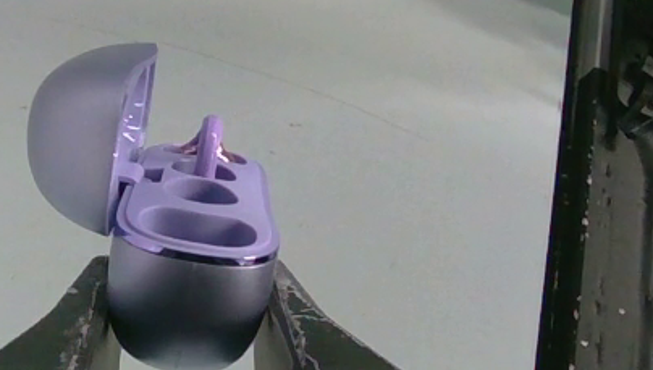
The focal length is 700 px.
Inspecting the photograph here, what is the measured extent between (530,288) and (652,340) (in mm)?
84

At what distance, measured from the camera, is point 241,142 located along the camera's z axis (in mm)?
435

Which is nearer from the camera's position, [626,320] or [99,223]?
[99,223]

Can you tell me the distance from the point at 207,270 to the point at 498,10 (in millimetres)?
497

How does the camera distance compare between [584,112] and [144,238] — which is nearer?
[144,238]

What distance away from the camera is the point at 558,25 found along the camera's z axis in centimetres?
57.2

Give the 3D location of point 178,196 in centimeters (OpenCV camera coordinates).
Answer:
(-2.5, 0.2, 11.6)

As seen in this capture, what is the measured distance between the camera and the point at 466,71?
522mm

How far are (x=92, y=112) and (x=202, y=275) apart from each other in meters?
0.030

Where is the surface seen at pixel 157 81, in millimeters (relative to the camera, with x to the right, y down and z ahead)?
(-108, -66, 431)

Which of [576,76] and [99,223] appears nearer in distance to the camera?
[99,223]

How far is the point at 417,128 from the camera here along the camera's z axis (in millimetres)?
487

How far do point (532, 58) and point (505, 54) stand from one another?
0.022 m

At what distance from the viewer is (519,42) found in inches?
21.69

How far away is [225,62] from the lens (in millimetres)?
454

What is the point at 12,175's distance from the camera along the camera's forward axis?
1.227 ft

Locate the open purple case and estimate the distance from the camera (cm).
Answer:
[199, 227], 11.0 cm

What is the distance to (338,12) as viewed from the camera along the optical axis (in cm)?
50.2
